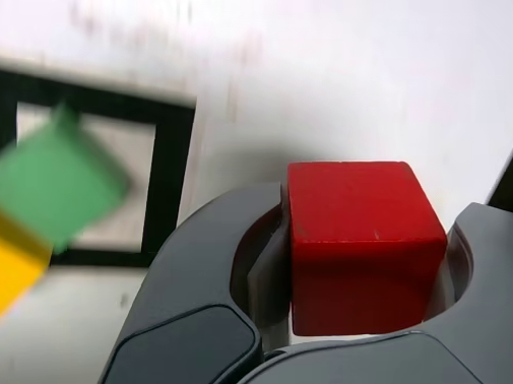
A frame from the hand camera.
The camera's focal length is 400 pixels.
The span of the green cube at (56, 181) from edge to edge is 5.2 cm.
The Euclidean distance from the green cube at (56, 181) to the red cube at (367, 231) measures 14.7 cm.
